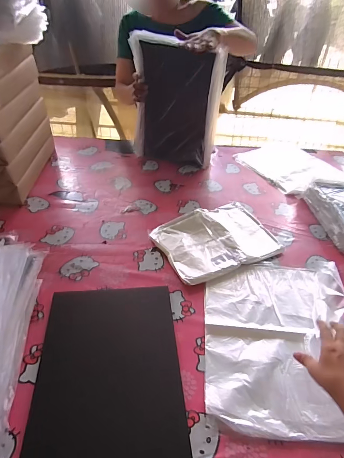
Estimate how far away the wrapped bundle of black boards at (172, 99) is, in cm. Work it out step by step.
Endpoints: (175, 37), (175, 164)
Actual size ≈ 44.2 cm
Size in pixels = 164 − 37 = 127 px
Focal length ≈ 300 px
Depth = focal length × actual size / size in pixels = 300 × 44.2 / 127 = 104.4 cm
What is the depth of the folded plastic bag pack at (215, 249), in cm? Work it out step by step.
Endpoints: (149, 235), (282, 250)
Actual size ≈ 37.5 cm
Size in pixels = √((282 − 149)² + (250 − 235)²) = 134 px
Depth = focal length × actual size / size in pixels = 300 × 37.5 / 134 = 84.0 cm
